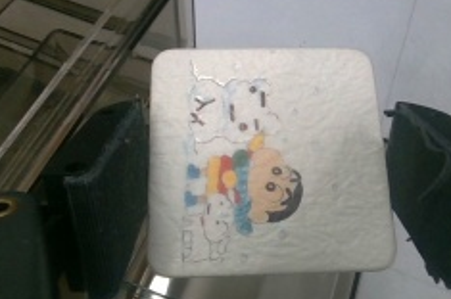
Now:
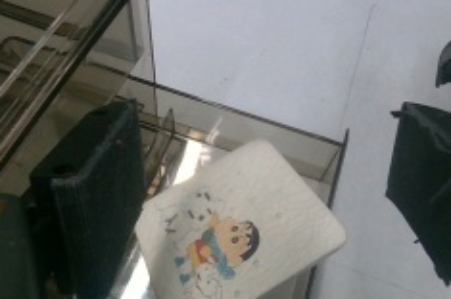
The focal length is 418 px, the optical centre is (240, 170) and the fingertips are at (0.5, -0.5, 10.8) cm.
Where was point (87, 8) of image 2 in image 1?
[134, 1]
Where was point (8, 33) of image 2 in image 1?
[54, 26]
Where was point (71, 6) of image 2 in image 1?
[119, 0]
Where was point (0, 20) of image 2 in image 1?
[47, 13]
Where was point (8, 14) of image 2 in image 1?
[54, 8]
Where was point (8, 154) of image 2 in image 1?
[59, 147]
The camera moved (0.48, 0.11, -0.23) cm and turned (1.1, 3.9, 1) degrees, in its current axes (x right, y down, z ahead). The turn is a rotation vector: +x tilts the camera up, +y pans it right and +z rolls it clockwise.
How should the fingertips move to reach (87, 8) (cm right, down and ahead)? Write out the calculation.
Same point in image 1: (134, 1)
Lens distortion: small
With the camera's turn undone = (134, 1) rotated by (-1.1, -3.9, -1) degrees = (101, 9)
Parallax in x = 101 - 87 = 14 px
Pixels from centre = 101 - 240 = -139 px
Depth = (focal length * move right - pixels from centre * move ahead) / parallax = (418 * 0.48 - (-139) * (-0.23)) / 14 = (200.64 - 31.97) / 14 = 168.67 / 14 = 12.0 cm
Right of the camera = (x - centre x) * depth / focal length = (87 - 240) * 12.0 / 418 = -4.4 cm
Down from the camera = (y - centre y) * depth / focal length = (8 - 170) * 12.0 / 418 = -4.7 cm
From the fingertips = (right, down, depth) - fingertips = (-4.4, -4.7, 12.0) - (0.5, -0.5, 10.8) = (-4.9, -4.2, 1.2) cm
Between the fingers? no
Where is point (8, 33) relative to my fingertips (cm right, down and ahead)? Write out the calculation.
Same point in image 1: (54, 26)
Lens distortion: small
With the camera's turn undone = (54, 26) rotated by (-1.1, -3.9, -1) degrees = (18, 34)
Parallax in x = 18 - 8 = 10 px
Pixels from centre = 18 - 240 = -222 px
Depth = (focal length * move right - pixels from centre * move ahead) / parallax = (418 * 0.48 - (-222) * (-0.23)) / 10 = (200.64 - 51.06) / 10 = 149.58 / 10 = 15.0 cm
Right of the camera = (x - centre x) * depth / focal length = (8 - 240) * 15.0 / 418 = -8.3 cm
Down from the camera = (y - centre y) * depth / focal length = (33 - 170) * 15.0 / 418 = -4.9 cm
From the fingertips = (right, down, depth) - fingertips = (-8.3, -4.9, 15.0) - (0.5, -0.5, 10.8) = (-8.8, -4.4, 4.2) cm
Between the fingers? no
